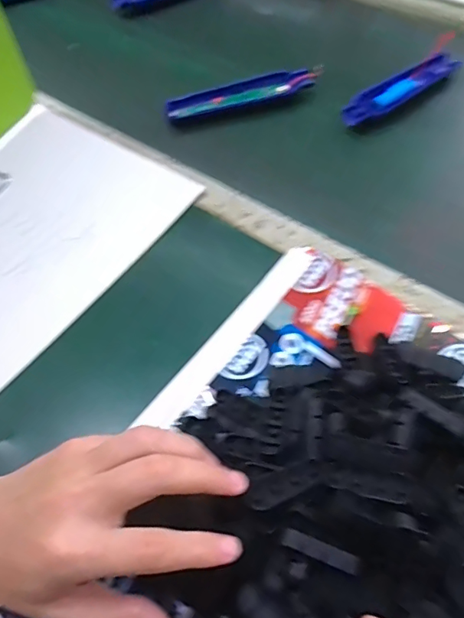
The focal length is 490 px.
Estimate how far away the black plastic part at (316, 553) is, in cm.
26.7
